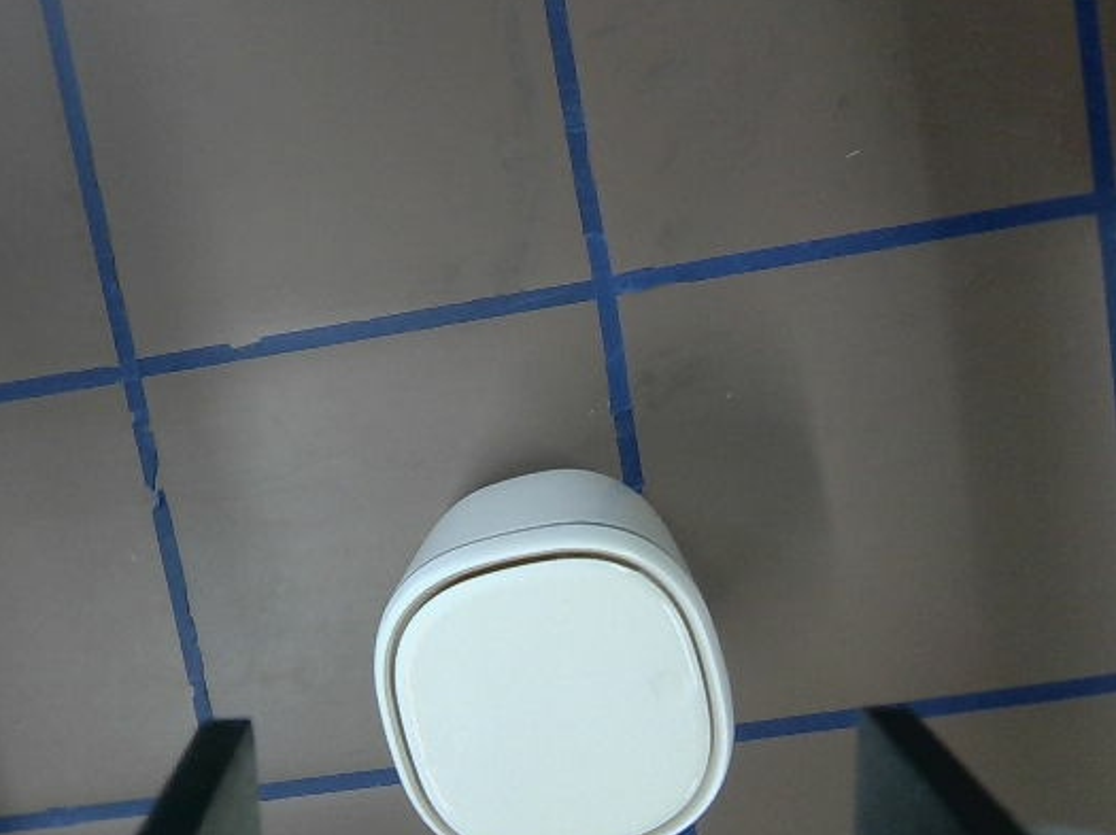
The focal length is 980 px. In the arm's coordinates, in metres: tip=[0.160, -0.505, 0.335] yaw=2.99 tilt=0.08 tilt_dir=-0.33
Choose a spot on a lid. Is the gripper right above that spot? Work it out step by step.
Lid: pixel (553, 723)
Spot straight below the gripper: (558, 443)
Offset right in the image ≈ -0.002 m
Offset up in the image ≈ -0.085 m
Image right, in the arm's axes = (cos(yaw), sin(yaw)) = (cos(2.99), sin(2.99)) = (-0.989, 0.151)
Image up, in the arm's axes = (-sin(yaw), cos(yaw)) = (-0.151, -0.989)
Move = offset right × image right + offset up × image up = -0.002 × (-0.989, 0.151) + (-0.085) × (-0.151, -0.989) = (0.015, 0.084) m
Target = tip + move = (0.160, -0.505) + (0.015, 0.084) = (0.175, -0.421) m
Length of the move = √(0.015² + 0.084²) = 0.085 m
Lined up (within 0.02 m)? 0.085 ≥ 0.02, so no
